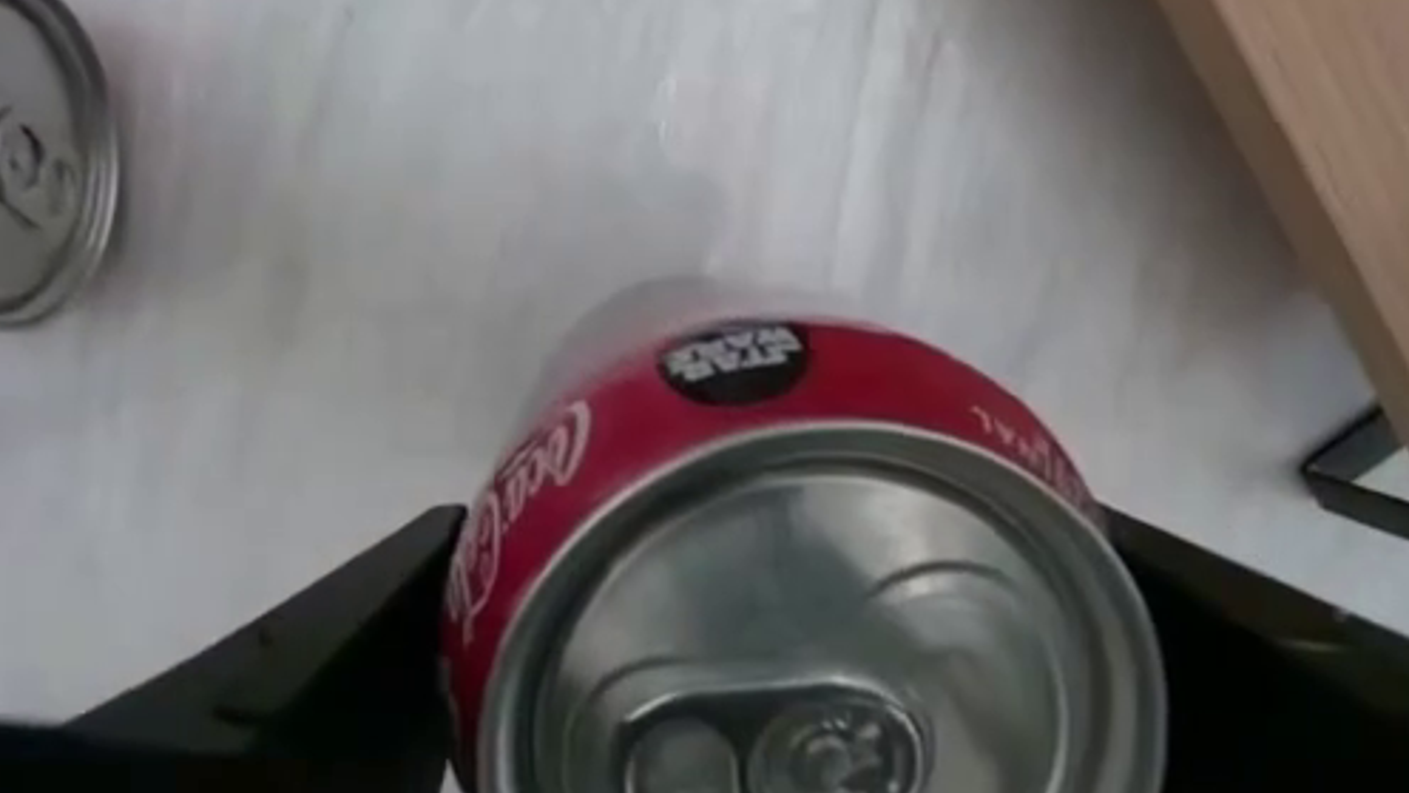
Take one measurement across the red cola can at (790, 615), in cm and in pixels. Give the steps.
Physical size ≈ 5.9 cm
Edge pixels: (444, 615), (1149, 615)
Size in the image = 1149 − 444 = 705 px
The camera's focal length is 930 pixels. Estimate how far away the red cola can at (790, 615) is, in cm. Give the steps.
Depth = focal length × physical size / size in the image = 930 × 5.9 / 705 = 7.8 cm
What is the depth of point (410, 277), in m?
0.18
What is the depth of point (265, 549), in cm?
19.0
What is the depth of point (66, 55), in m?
0.15
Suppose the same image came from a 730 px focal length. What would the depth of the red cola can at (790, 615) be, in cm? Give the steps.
Depth = focal length × physical size / size in the image = 730 × 5.9 / 705 = 6.1 cm
